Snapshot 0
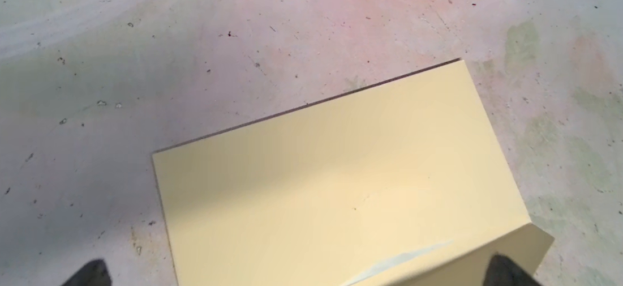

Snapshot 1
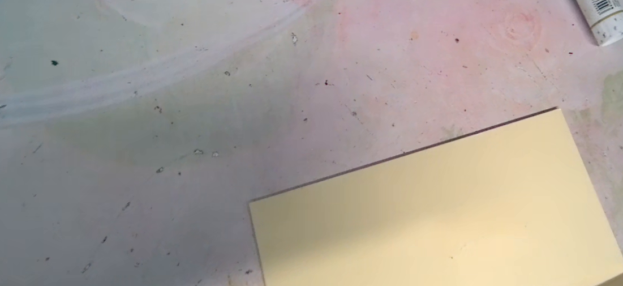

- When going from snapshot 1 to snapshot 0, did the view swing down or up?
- Down
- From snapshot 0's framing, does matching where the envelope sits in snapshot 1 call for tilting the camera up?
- Yes
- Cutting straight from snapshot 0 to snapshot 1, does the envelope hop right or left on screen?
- Right
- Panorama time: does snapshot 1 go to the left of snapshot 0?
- Yes
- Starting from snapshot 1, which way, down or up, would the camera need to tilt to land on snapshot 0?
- Down
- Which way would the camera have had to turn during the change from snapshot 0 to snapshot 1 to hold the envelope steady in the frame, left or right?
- Right
